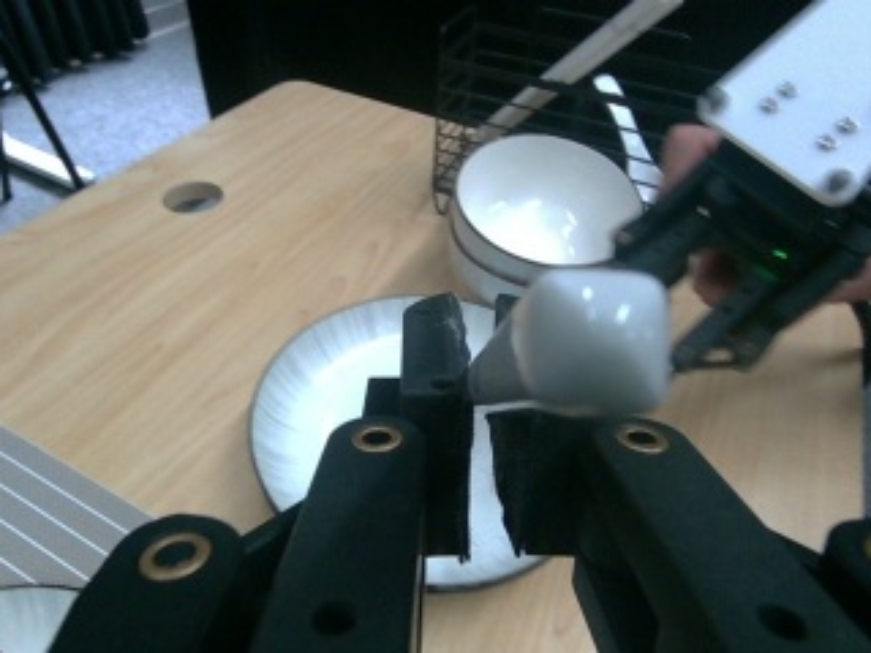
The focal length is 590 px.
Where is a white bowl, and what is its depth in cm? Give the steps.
Pixel: (545, 202)
Edges: (452, 235), (624, 176)
Size in pixels = √((624 - 452)² + (235 - 176)²) = 182 px
Actual size ≈ 11.9 cm
Distance = focal length × actual size / size in pixels = 590 × 11.9 / 182 = 38.6 cm
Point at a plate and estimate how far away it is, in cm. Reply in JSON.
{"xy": [344, 349], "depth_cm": 35.0}
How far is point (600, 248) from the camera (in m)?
0.36
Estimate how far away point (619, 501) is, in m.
0.06
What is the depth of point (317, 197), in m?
0.51
